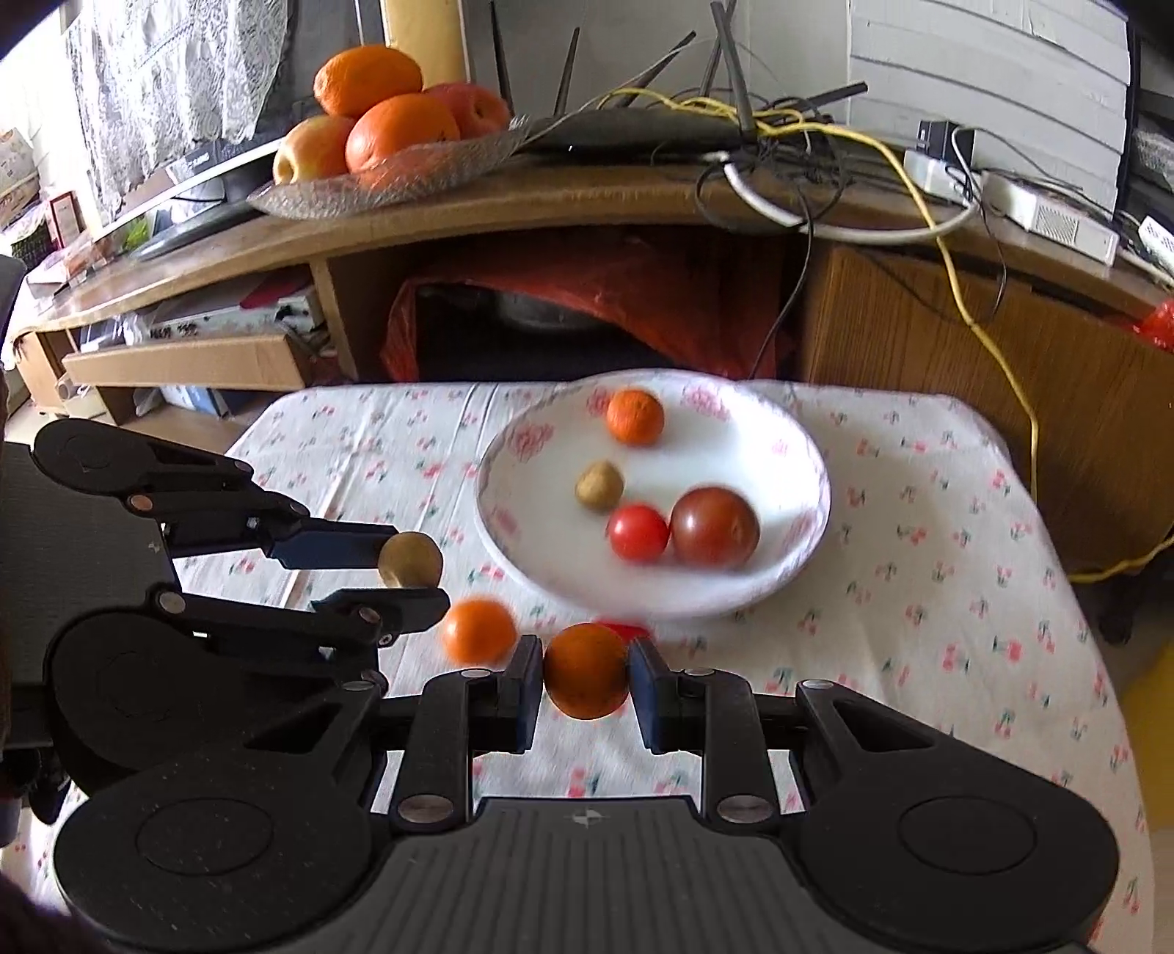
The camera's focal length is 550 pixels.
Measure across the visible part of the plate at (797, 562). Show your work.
Physical size ≈ 17.9 cm
Opposite edges: (475, 505), (831, 487)
Size in pixels = √((831 − 475)² + (505 − 487)²) = 356 px
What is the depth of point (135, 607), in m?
0.083
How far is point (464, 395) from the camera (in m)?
0.377
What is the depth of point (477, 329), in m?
0.489
